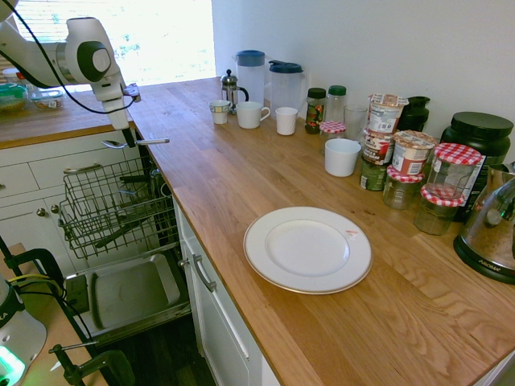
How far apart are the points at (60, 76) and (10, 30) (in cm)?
11.1
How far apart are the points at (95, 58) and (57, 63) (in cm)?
7.7
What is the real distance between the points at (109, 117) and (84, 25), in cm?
20.8
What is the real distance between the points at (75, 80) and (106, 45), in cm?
12.9
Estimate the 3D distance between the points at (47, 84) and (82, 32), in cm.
14.4
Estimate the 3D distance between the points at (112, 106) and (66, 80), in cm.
11.2
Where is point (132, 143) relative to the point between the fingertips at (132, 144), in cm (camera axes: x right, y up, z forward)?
0.5, 0.1, -1.2
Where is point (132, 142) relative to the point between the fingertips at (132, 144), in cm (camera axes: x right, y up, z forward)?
0.6, 0.3, -1.4
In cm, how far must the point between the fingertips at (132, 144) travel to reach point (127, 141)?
2.5
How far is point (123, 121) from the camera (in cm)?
80.6
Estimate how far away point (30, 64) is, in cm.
67.4
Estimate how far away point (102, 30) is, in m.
0.747
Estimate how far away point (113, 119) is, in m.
0.795
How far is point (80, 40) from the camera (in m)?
0.681
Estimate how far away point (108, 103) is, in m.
0.781
